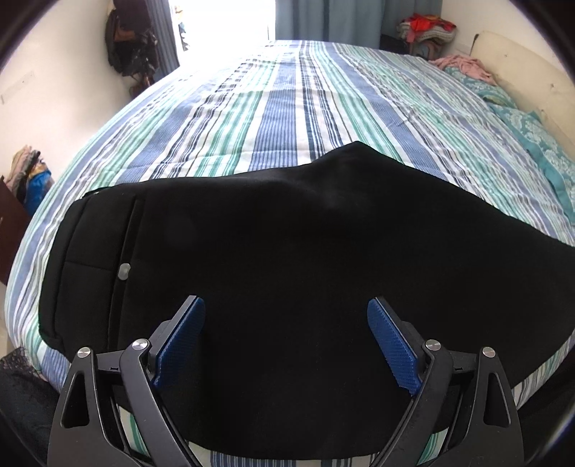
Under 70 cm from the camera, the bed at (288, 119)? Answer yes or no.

Yes.

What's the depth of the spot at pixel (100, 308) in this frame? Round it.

11 cm.

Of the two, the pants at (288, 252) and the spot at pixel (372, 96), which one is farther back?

The spot at pixel (372, 96).

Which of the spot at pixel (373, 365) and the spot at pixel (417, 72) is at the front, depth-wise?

The spot at pixel (373, 365).

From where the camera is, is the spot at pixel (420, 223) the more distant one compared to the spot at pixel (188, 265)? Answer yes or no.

Yes.

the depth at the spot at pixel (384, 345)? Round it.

9 cm.

